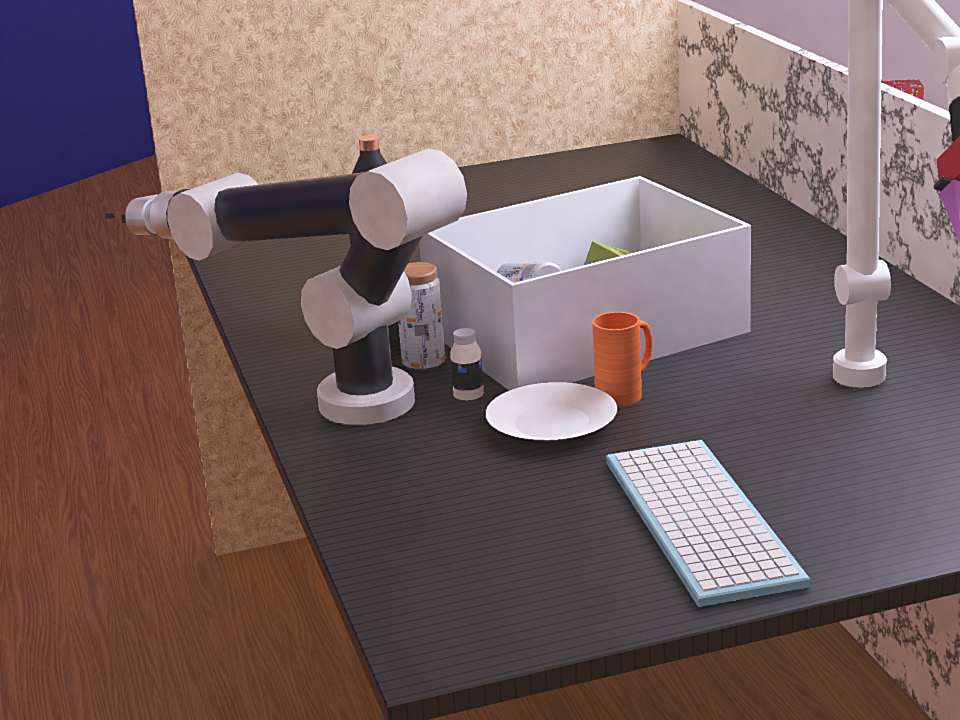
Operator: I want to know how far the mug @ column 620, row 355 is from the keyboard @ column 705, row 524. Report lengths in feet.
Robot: 1.2
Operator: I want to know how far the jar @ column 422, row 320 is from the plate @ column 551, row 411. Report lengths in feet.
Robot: 0.8
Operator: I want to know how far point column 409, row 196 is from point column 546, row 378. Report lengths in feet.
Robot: 1.3
